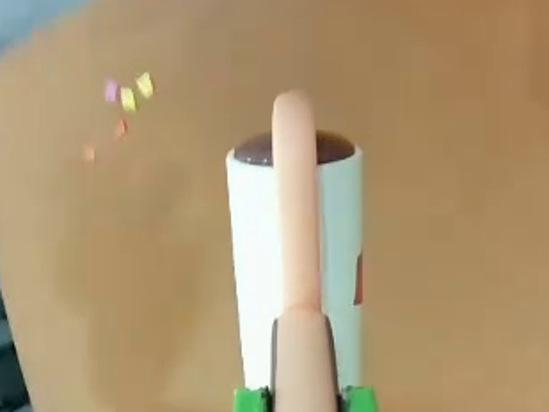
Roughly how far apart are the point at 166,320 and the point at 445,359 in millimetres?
312

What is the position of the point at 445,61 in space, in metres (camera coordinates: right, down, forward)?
(0.111, -0.097, 0.410)

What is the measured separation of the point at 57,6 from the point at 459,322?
212.3 centimetres

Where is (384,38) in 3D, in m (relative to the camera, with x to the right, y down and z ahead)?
(0.075, -0.118, 0.437)

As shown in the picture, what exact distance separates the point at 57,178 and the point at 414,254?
47.7 cm

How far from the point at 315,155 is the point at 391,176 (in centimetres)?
28.8

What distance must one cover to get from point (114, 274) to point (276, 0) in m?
0.358

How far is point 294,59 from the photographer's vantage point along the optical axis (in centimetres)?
49.2

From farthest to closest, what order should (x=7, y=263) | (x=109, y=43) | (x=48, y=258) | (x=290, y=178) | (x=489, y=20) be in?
(x=7, y=263) → (x=48, y=258) → (x=109, y=43) → (x=489, y=20) → (x=290, y=178)

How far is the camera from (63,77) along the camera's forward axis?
709 mm

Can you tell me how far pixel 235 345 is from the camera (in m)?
0.582

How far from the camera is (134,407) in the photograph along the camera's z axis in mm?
718

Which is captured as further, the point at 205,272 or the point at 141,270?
the point at 141,270

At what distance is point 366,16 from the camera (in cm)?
44.5

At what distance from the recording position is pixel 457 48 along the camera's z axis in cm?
40.3

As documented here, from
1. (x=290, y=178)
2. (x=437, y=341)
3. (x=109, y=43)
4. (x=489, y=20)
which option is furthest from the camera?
(x=109, y=43)

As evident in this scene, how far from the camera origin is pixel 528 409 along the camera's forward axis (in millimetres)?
399

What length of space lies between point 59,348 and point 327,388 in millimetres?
752

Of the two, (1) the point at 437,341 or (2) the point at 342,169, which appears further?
(1) the point at 437,341

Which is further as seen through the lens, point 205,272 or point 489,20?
point 205,272

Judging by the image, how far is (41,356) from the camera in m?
0.863

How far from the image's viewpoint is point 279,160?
0.554 feet

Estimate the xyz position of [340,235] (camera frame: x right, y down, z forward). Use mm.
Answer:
(19, 8, 183)
